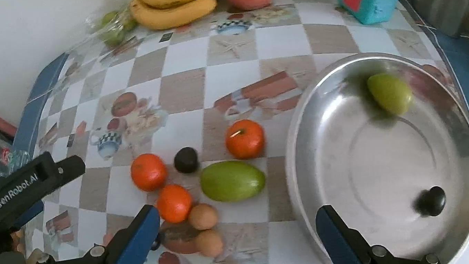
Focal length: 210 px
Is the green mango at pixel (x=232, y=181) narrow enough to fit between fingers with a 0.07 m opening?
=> Yes.
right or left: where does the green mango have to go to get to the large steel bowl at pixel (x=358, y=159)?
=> Right.
